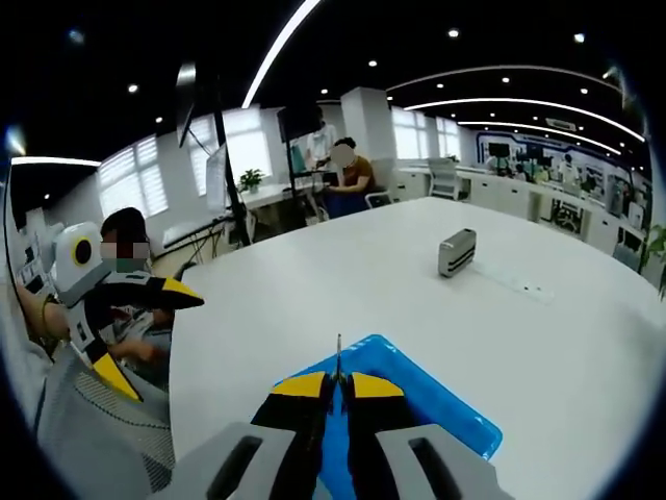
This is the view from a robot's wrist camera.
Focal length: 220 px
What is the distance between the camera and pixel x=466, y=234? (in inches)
14.9
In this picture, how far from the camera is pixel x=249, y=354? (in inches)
10.8
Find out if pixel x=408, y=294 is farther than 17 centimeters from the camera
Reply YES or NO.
YES.
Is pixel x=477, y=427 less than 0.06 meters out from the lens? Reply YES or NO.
NO.
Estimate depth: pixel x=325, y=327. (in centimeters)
31.2
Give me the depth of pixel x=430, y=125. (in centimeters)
479.8
